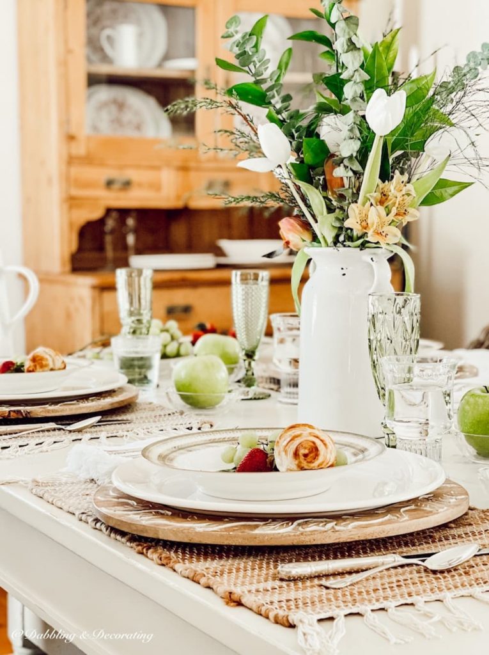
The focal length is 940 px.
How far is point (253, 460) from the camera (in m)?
0.799
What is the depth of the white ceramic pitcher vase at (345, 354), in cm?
116.3
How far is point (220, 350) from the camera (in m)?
1.701
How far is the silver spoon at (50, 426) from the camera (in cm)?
123.7
